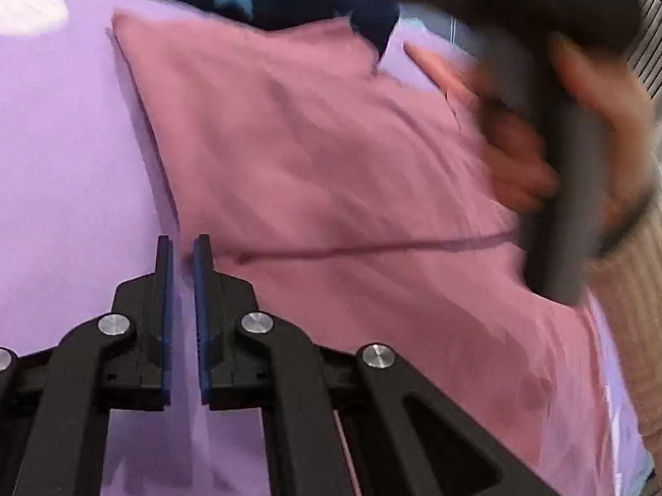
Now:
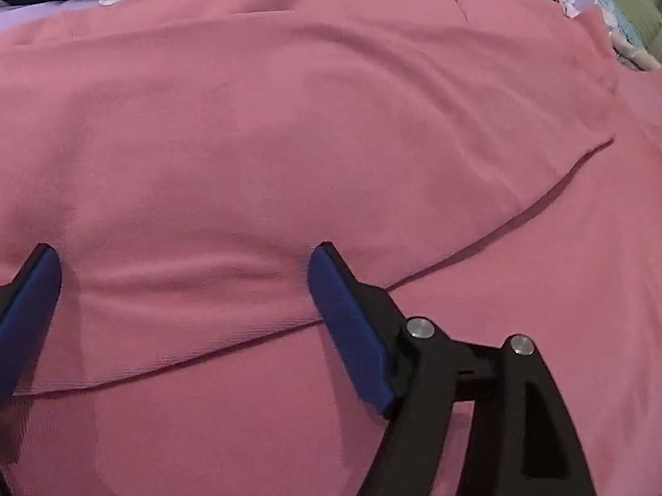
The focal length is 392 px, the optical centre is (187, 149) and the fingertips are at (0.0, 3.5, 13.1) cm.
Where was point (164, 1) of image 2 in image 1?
[301, 49]
